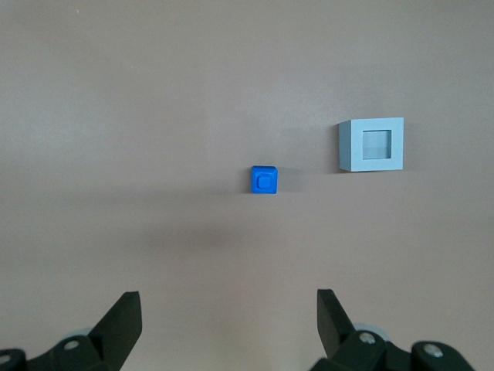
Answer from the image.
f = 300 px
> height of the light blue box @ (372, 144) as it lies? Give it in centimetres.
8.1
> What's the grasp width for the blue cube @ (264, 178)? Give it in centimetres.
4.6
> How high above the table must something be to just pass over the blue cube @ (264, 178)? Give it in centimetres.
7.9
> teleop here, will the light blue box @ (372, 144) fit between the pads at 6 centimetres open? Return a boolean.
false
